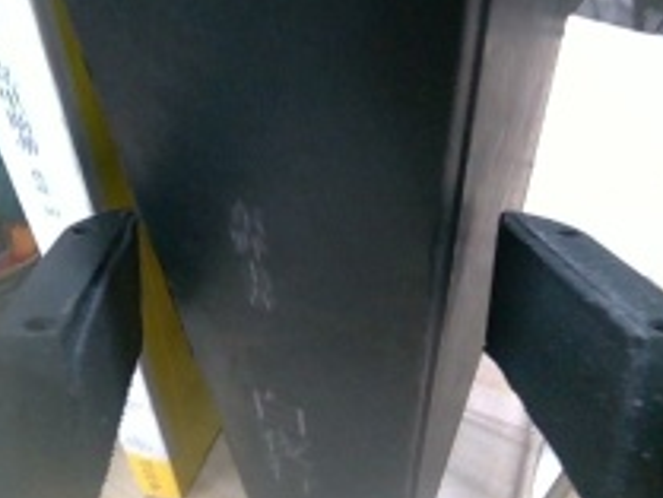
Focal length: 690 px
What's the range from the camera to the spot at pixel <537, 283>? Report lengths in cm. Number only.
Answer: 9.2
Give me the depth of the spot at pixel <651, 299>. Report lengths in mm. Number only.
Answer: 81
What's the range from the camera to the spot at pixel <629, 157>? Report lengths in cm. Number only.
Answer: 32.2
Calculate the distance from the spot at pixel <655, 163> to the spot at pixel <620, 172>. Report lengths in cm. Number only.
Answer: 1.5
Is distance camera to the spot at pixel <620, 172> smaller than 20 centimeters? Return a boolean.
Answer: False
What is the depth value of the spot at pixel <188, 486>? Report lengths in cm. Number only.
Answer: 22.3
